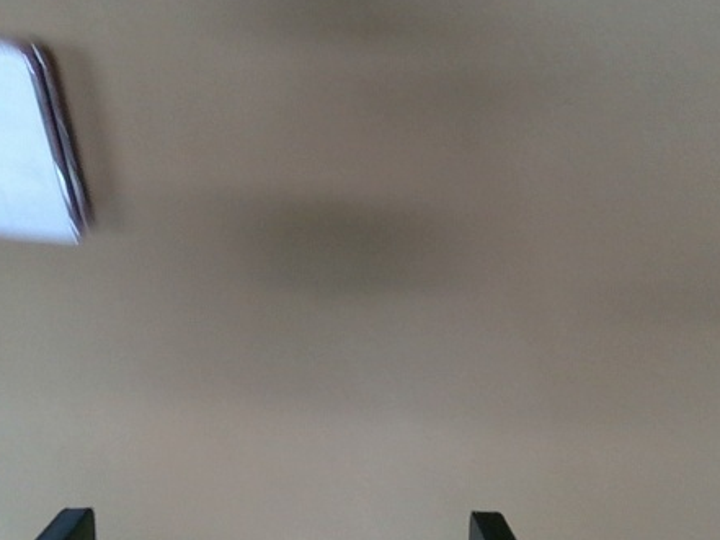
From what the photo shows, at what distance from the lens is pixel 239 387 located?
0.336 metres

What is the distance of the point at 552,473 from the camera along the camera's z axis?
34.8 cm

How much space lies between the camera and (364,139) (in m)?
0.256

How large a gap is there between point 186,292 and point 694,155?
0.226 m

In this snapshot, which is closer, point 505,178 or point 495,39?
point 495,39

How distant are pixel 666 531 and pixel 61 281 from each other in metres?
0.359

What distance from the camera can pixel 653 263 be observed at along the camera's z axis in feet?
0.898

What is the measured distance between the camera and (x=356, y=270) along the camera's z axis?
289 mm

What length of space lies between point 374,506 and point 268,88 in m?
0.254

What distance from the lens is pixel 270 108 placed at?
25.3cm

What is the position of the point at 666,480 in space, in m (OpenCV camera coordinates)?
(0.163, 0.113, 0.342)

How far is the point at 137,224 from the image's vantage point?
0.944 feet

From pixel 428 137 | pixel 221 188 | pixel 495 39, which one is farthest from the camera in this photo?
pixel 221 188

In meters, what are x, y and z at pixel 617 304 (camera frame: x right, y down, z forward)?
(0.114, 0.015, 0.286)

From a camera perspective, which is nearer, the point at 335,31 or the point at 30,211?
the point at 335,31

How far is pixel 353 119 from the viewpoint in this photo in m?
0.252

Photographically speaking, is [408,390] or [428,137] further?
[408,390]

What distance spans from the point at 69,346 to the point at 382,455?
7.20 inches

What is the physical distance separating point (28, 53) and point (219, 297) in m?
0.133

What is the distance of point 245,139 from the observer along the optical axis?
0.854ft

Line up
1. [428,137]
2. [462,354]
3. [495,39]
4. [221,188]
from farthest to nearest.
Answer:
[462,354] > [221,188] > [428,137] > [495,39]

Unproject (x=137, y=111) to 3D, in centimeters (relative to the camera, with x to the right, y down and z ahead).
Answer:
(-9.2, -6.6, 25.9)

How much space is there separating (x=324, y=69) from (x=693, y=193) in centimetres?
15.2
